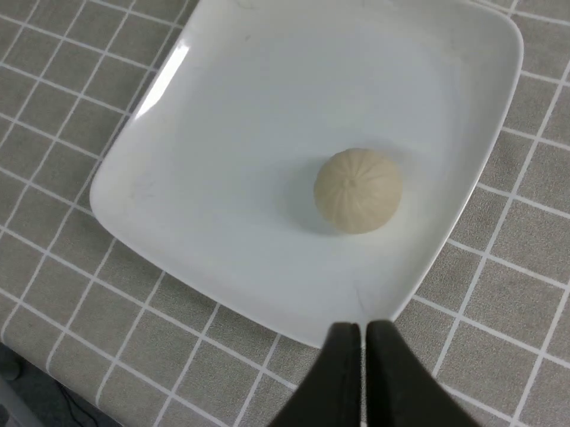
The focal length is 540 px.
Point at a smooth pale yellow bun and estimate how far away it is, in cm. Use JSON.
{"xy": [359, 182], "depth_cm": 30.8}
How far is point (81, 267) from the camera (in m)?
0.392
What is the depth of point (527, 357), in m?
0.301
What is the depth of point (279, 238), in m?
0.353
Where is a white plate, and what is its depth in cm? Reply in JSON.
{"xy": [298, 79], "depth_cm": 38.1}
